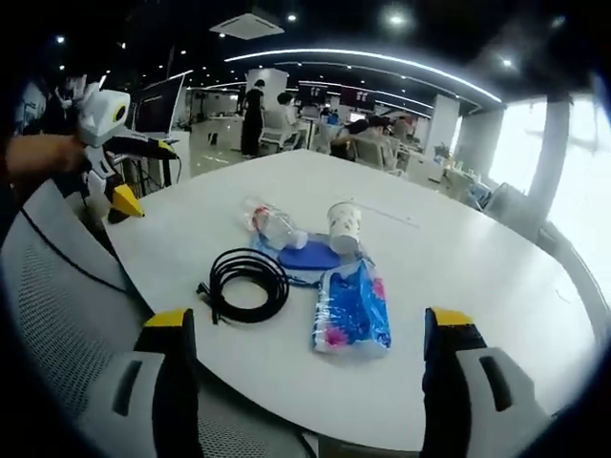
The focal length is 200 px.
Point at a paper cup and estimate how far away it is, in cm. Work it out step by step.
Location: (345, 215)
Opposite edges: (344, 202), (344, 254)
Span in the image = 254 - 202 = 52 px
Real span: about 10.0 cm
Distance = focal length * real span / span in the image = 200 * 10.0 / 52 = 38.5 cm
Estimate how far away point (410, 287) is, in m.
0.33
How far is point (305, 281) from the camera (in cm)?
31.2
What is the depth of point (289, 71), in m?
4.59
